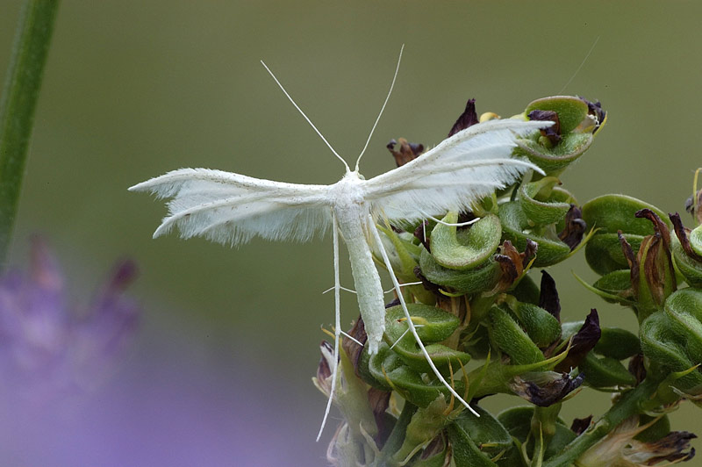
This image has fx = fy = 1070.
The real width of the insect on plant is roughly 2.5 cm.
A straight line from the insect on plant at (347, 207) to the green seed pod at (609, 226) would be 1.7 cm long.
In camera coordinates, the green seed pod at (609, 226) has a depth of 6.4 cm.
